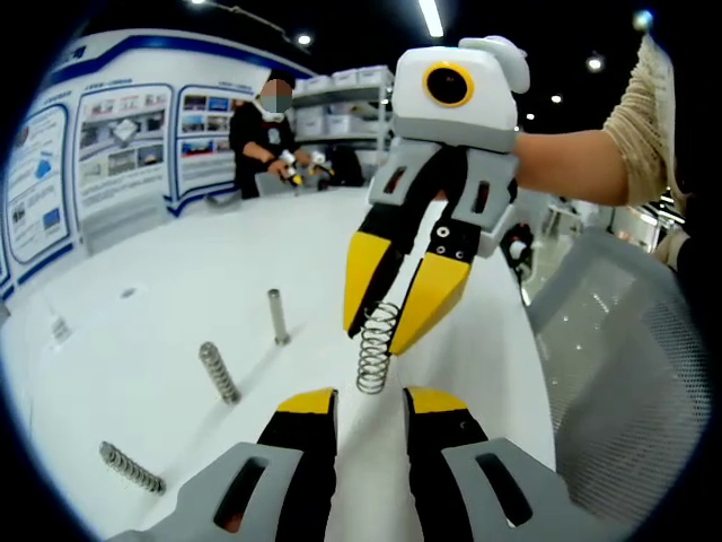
What's the range from the camera to pixel (498, 414) in meters?
Answer: around 0.149 meters
Tell me the distance from the viewpoint to the spring at pixel (375, 349). I need it in meters.
Answer: around 0.101 meters
Can you tell me which is farther away, pixel (220, 133) or pixel (232, 169)?
Answer: pixel (232, 169)
What is the direct line distance between pixel (232, 169) and the spring at pixel (375, 349) in meters?
Answer: around 2.648 meters
How much distance lies between pixel (553, 289) and pixel (498, 414), point to point in meters?
Answer: around 0.214 meters
What's the camera depth reading for pixel (225, 171) in meters?
Answer: around 1.965 meters
Looking at this photo, would you say pixel (553, 289) is nearer to the camera than pixel (542, 204)?
Answer: yep
Please report the distance between the lens and pixel (556, 288). I need it in meters.
Answer: around 0.255 meters
